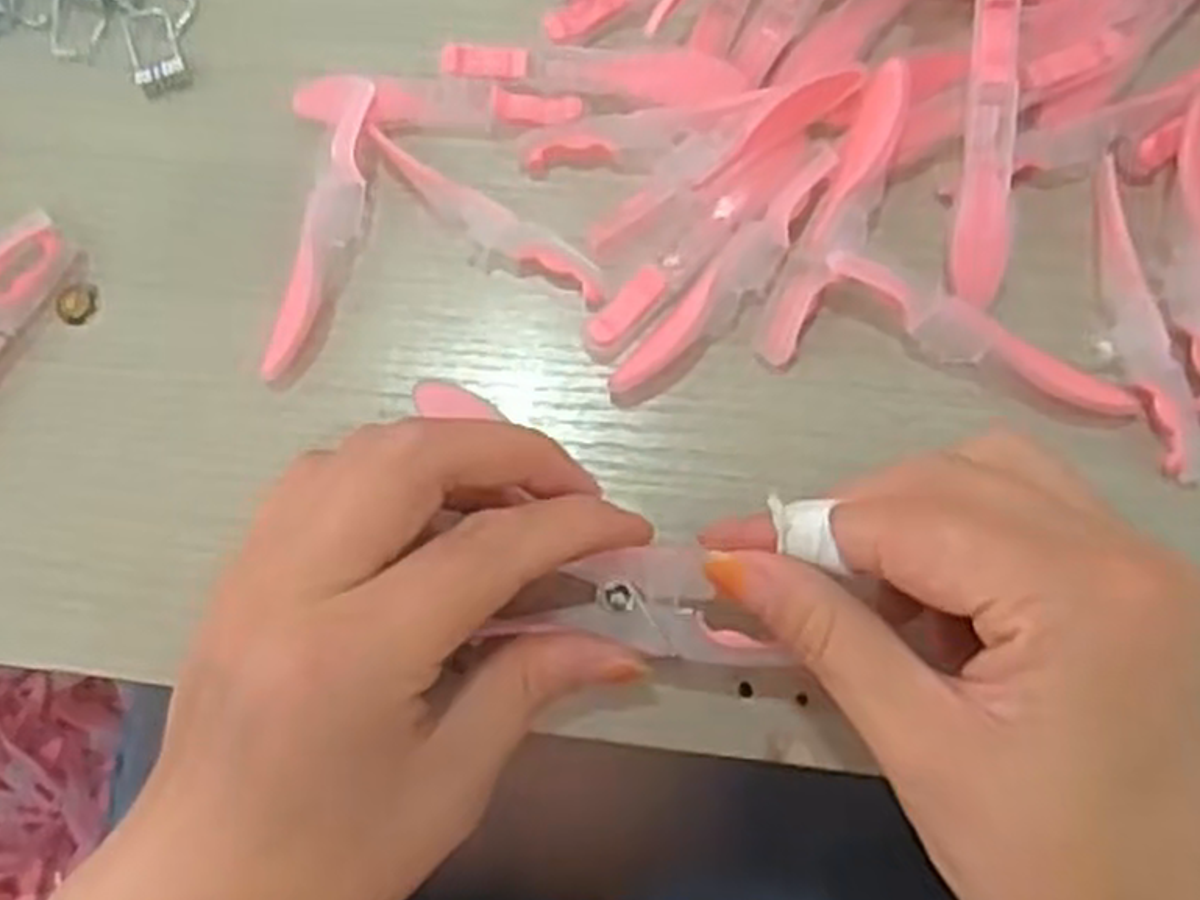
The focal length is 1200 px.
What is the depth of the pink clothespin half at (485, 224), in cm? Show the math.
Edges: (373, 152), (601, 297)
True size ~ 7.0 cm
Size in pixels = sqrt((601 - 373)**2 + (297 - 152)**2) = 270 px
Distance from the camera = focal length * true size / size in pixels = 1200 * 7.0 / 270 = 31.1 cm
